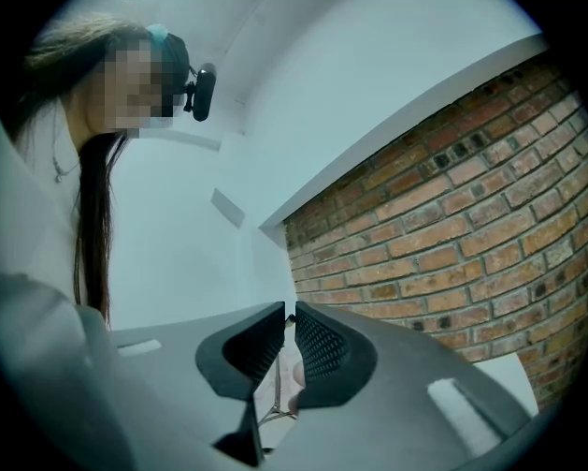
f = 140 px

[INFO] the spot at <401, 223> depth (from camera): 37 centimeters
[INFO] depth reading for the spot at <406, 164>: 36 centimeters
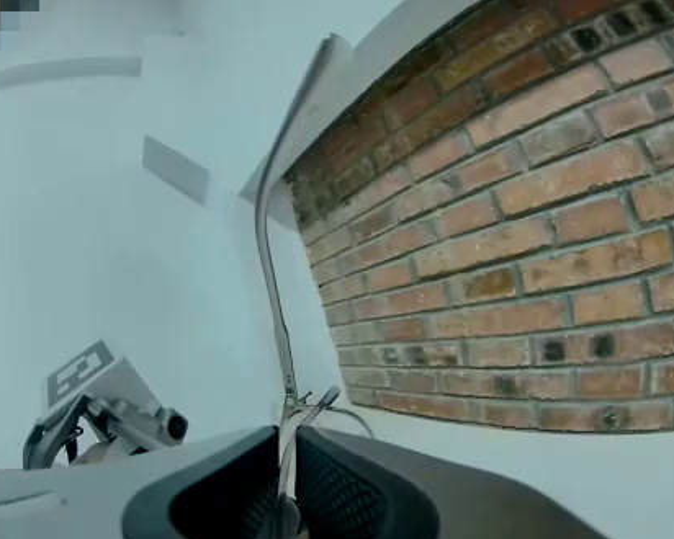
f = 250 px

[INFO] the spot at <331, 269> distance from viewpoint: 67 centimeters
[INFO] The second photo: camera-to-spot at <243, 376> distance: 55 centimeters
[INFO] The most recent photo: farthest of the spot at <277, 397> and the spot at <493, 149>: the spot at <277, 397>
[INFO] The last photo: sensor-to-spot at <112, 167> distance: 49 centimeters
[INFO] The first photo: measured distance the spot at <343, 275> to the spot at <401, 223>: 27 centimeters
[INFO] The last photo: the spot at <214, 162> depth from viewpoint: 65 centimeters
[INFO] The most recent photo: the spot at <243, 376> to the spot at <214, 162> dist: 61 centimeters
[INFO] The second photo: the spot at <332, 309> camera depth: 68 centimeters
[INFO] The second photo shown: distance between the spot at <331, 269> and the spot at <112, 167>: 67 centimeters
